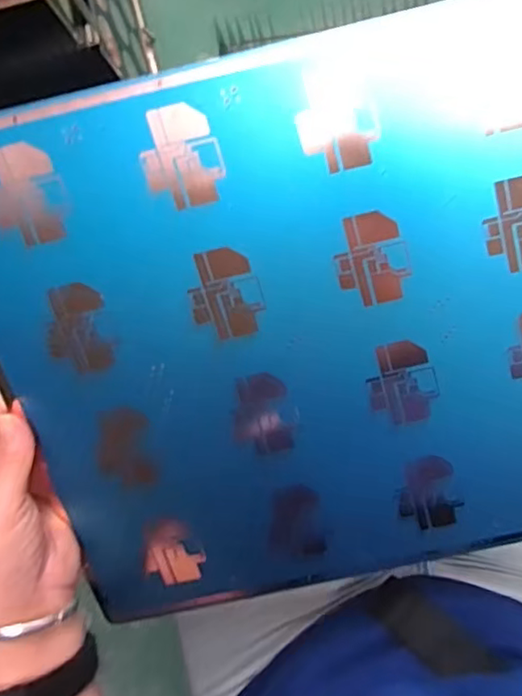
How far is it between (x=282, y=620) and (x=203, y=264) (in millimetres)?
331

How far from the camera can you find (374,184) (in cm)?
31.2

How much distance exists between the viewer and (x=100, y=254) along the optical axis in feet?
1.167

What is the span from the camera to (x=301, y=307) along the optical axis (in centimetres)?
34.5

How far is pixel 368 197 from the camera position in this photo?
0.316m

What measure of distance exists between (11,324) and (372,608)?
12.32 inches

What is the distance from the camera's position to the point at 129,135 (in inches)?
12.77

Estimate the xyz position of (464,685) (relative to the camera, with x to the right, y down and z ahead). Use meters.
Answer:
(0.109, 0.171, 0.308)

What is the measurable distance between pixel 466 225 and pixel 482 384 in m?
0.099

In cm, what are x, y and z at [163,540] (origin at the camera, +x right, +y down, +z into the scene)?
(-5.6, 12.1, 42.2)

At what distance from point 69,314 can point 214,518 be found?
0.159 meters

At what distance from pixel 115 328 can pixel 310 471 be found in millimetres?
148

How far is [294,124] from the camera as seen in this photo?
308 mm

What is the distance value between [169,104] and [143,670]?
0.926 m

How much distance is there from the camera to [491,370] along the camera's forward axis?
33.6 centimetres

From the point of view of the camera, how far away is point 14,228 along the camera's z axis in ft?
1.174

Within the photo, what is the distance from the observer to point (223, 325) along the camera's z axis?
0.358 m

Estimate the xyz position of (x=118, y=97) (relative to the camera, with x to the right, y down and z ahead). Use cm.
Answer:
(-7.2, -13.7, 32.2)
